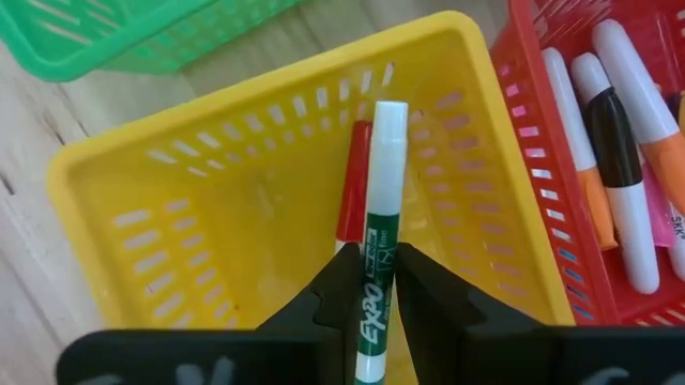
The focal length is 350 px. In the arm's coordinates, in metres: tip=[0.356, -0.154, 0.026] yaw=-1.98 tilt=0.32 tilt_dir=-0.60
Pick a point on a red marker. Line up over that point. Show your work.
Red marker: pixel (353, 183)
Spot straight below the gripper: (377, 254)
Error right in the picture ≈ -0.005 m
Error up in the picture ≈ 0.022 m
Picture right, in the arm's axes = (cos(yaw), sin(yaw)) = (cos(-1.98), sin(-1.98)) = (-0.398, -0.917)
Picture up, in the arm's axes = (-sin(yaw), cos(yaw)) = (0.917, -0.398)
Move = error right × picture right + error up × picture up = -0.005 × (-0.398, -0.917) + 0.022 × (0.917, -0.398) = (0.022, -0.004) m
Target = tip + move = (0.356, -0.154) + (0.022, -0.004) = (0.378, -0.158) m
Length of the move = √(0.022² + (-0.004)²) = 0.022 m
Lined up to begin with (within 0.02 m)? 0.022 ≥ 0.02, so no
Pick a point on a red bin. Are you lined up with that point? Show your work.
Red bin: pixel (549, 176)
Spot straight below the gripper: (377, 254)
Error right in the picture ≈ 0.050 m
Error up in the picture ≈ 0.024 m
Picture right, in the arm's axes = (cos(yaw), sin(yaw)) = (cos(-1.98), sin(-1.98)) = (-0.398, -0.917)
Picture up, in the arm's axes = (-sin(yaw), cos(yaw)) = (0.917, -0.398)
Move = error right × picture right + error up × picture up = 0.050 × (-0.398, -0.917) + 0.024 × (0.917, -0.398) = (0.002, -0.055) m
Target = tip + move = (0.356, -0.154) + (0.002, -0.055) = (0.358, -0.209) m
Length of the move = √(0.002² + (-0.055)²) = 0.055 m
Lined up (within 0.02 m)? 0.055 ≥ 0.02, so no
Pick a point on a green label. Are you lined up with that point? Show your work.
Green label: pixel (377, 214)
Spot straight below the gripper: (377, 254)
Error right in the picture ≈ -0.002 m
Error up in the picture ≈ 0.014 m
Picture right, in the arm's axes = (cos(yaw), sin(yaw)) = (cos(-1.98), sin(-1.98)) = (-0.398, -0.917)
Picture up, in the arm's axes = (-sin(yaw), cos(yaw)) = (0.917, -0.398)
Move = error right × picture right + error up × picture up = -0.002 × (-0.398, -0.917) + 0.014 × (0.917, -0.398) = (0.014, -0.004) m
Target = tip + move = (0.356, -0.154) + (0.014, -0.004) = (0.370, -0.158) m
Length of the move = √(0.014² + (-0.004)²) = 0.015 m
Lined up (within 0.02 m)? 0.015 < 0.02, so yes
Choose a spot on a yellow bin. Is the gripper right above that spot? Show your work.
Yellow bin: pixel (214, 214)
Spot straight below the gripper: (377, 254)
Error right in the picture ≈ -0.060 m
Error up in the picture ≈ 0.009 m
Picture right, in the arm's axes = (cos(yaw), sin(yaw)) = (cos(-1.98), sin(-1.98)) = (-0.398, -0.917)
Picture up, in the arm's axes = (-sin(yaw), cos(yaw)) = (0.917, -0.398)
Move = error right × picture right + error up × picture up = -0.060 × (-0.398, -0.917) + 0.009 × (0.917, -0.398) = (0.032, 0.051) m
Target = tip + move = (0.356, -0.154) + (0.032, 0.051) = (0.388, -0.103) m
Length of the move = √(0.032² + 0.051²) = 0.060 m
Lined up (within 0.02 m)? 0.060 ≥ 0.02, so no
